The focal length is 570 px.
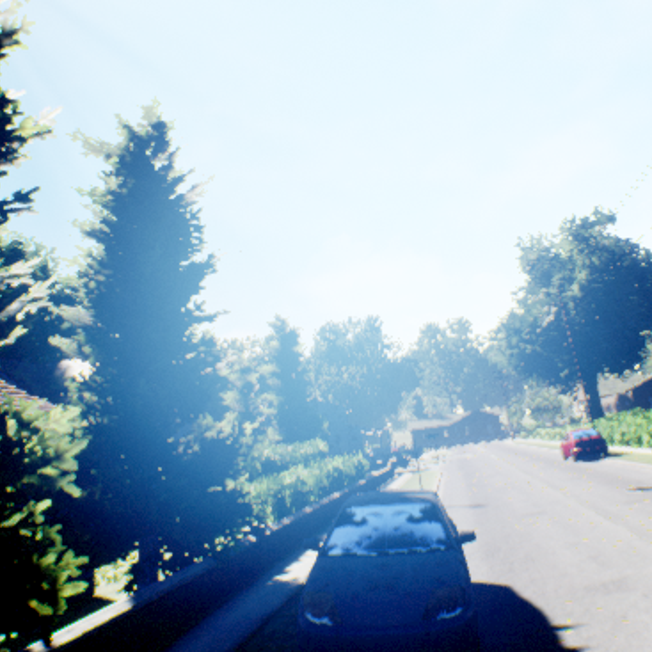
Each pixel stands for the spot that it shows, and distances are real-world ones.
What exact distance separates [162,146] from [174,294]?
4015mm

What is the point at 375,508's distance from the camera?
324 inches

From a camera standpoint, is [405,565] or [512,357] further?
[512,357]

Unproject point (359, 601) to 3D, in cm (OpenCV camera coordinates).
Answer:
(37, 276, 634)

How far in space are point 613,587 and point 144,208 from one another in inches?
447

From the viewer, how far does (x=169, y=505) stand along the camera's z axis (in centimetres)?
1255

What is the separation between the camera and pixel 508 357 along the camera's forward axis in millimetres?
69898

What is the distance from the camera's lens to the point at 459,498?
2299 centimetres

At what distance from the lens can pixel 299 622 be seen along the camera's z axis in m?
6.64

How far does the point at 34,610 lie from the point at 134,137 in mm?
9796

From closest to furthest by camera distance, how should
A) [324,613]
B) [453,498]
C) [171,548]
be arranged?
[324,613] < [171,548] < [453,498]

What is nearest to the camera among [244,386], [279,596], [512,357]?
[279,596]

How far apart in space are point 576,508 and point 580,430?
1851 centimetres

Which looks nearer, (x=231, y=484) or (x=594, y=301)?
(x=231, y=484)

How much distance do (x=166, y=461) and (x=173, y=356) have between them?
6.86 feet

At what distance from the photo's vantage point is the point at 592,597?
8283 mm

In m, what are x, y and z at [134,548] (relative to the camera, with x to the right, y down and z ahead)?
(-3.78, 4.28, 12.40)

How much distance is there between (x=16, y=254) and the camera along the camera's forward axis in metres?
55.3

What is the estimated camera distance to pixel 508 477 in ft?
94.9

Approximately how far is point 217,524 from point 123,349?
4074 mm

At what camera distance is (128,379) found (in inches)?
473

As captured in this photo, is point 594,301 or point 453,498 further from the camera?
point 594,301

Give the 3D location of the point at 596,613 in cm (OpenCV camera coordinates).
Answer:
(343, 357, 763)
